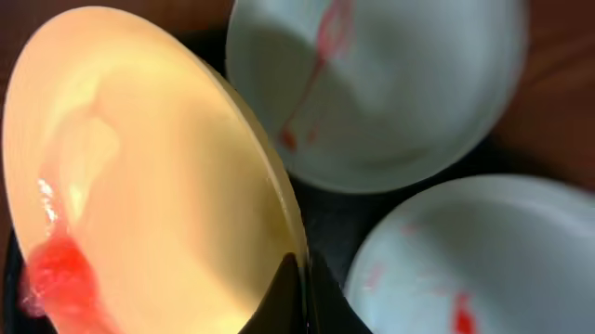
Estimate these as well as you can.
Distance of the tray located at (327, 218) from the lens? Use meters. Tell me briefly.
Looking through the camera, the tray located at (327, 218) is about 0.226 m away.
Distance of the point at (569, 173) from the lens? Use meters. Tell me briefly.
Looking through the camera, the point at (569, 173) is about 0.230 m away.
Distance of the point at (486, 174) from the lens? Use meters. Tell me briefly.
Looking through the camera, the point at (486, 174) is about 0.230 m away.
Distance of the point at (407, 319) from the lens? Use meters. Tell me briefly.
Looking through the camera, the point at (407, 319) is about 0.211 m away.
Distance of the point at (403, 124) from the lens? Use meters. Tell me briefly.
Looking through the camera, the point at (403, 124) is about 0.233 m away.
